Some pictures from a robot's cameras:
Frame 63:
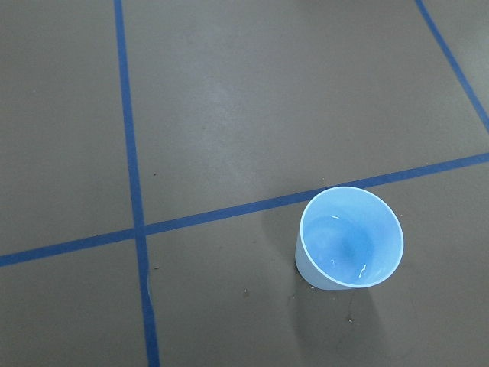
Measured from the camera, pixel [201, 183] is 0.362 metres away.
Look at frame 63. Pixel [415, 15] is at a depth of 0.505 metres.
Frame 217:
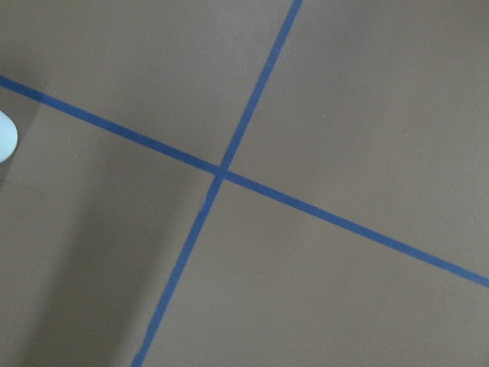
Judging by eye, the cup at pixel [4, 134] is 0.343 metres from the camera.
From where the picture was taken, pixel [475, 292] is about 0.403 metres away.
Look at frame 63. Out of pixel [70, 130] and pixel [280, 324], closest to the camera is pixel [280, 324].
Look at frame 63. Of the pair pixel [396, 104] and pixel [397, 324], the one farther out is pixel [396, 104].
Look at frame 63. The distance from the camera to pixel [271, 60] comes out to 0.447 metres.
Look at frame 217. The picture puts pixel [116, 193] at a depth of 0.365 metres.
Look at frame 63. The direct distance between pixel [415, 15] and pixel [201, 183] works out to 0.403 metres.
